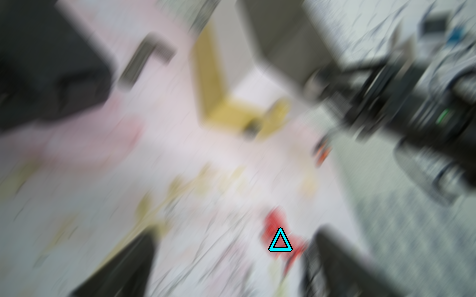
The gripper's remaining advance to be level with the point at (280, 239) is 14.3cm.
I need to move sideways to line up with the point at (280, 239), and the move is 8.6cm to the right.
